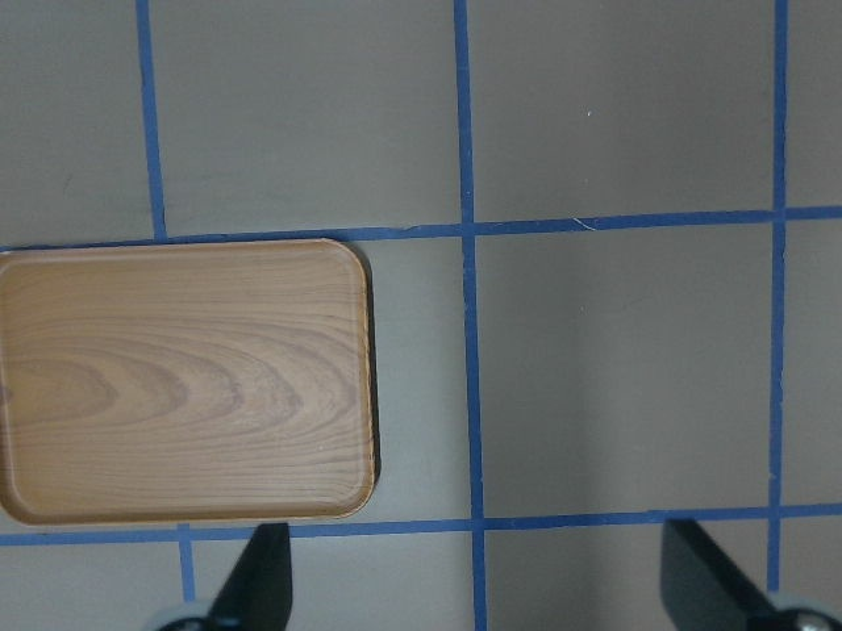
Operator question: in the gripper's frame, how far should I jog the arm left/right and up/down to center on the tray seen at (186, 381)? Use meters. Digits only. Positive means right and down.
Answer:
-0.207, 0.032
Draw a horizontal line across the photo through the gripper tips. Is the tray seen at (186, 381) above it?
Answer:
yes
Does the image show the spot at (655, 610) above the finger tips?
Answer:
no
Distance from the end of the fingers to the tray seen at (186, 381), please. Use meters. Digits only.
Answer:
0.391
